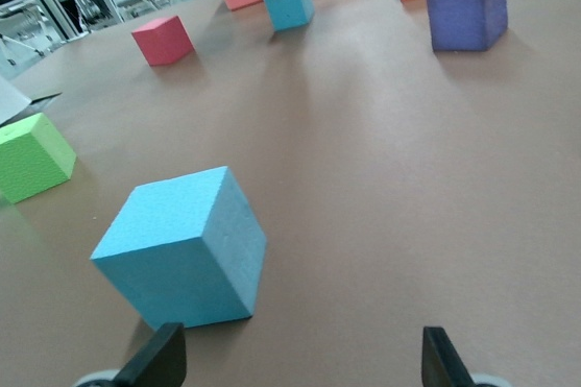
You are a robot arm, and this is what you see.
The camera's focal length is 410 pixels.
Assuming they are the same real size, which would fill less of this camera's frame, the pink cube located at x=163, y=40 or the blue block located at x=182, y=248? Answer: the pink cube
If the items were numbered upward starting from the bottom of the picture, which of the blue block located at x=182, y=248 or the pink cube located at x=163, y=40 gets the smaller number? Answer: the blue block
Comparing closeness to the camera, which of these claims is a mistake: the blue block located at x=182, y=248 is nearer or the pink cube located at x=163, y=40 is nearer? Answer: the pink cube is nearer
